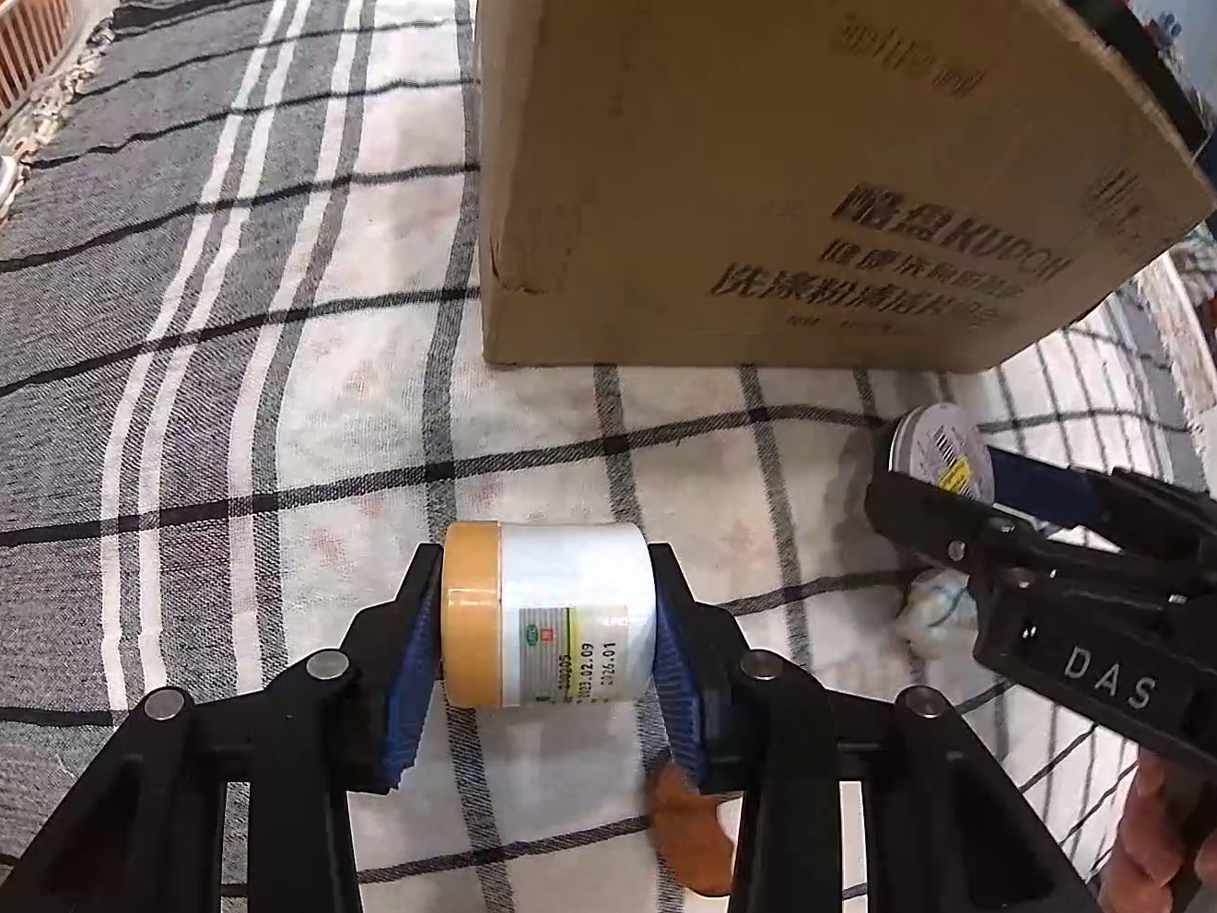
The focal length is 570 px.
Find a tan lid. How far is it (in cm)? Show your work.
Pixel: (469, 549)
Edge pixels: (441, 614), (500, 614)
Apparent span = 500 - 441 = 59 px
Actual span ~ 1.0 cm
Distance from the camera = focal length * actual span / apparent span = 570 * 1.0 / 59 = 9.7 cm
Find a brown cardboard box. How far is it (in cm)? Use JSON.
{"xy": [787, 117], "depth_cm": 7.8}
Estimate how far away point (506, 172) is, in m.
0.097
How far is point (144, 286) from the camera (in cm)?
16.4
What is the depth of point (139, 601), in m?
0.130
